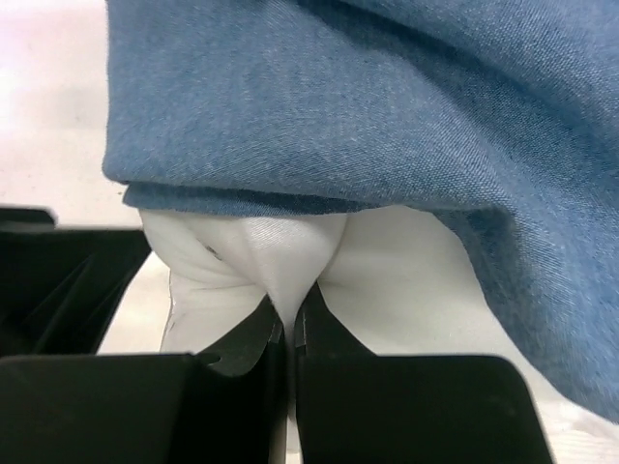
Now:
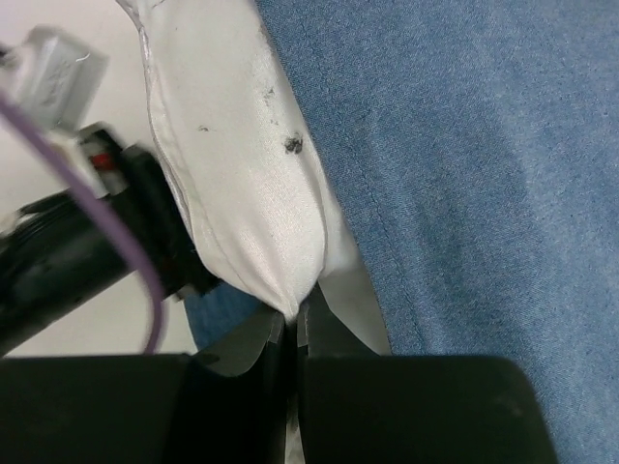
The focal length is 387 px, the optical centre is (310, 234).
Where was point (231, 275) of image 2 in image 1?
moved
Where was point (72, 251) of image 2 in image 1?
out of view
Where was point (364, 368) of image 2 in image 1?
on the gripper
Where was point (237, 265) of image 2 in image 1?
moved
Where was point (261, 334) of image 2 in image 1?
on the gripper
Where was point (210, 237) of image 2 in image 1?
moved
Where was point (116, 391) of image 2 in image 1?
on the gripper
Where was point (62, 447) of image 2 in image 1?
on the gripper
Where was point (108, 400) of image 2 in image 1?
on the gripper
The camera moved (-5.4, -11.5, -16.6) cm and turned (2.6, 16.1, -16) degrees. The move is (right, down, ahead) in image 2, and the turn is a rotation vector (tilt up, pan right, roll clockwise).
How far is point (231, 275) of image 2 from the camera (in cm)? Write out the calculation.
Same point in image 1: it moved, so can't triangulate
Depth by eye ≈ 11.9 cm
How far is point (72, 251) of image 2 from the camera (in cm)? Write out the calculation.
Same point in image 1: out of view, so can't triangulate
Depth by eye ≈ 19.8 cm
